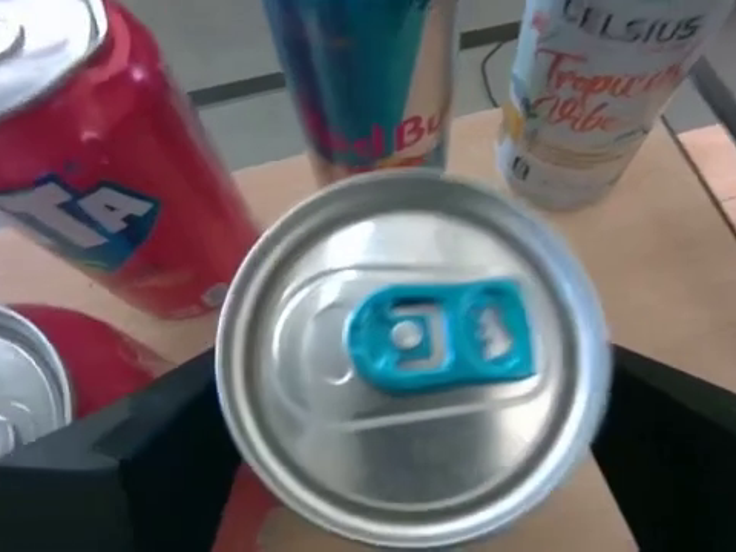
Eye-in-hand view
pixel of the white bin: not in frame
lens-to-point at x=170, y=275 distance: 0.172 metres
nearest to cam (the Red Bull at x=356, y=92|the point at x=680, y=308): the Red Bull at x=356, y=92
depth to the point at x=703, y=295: 0.205 metres
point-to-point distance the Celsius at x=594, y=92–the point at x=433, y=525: 0.144 metres
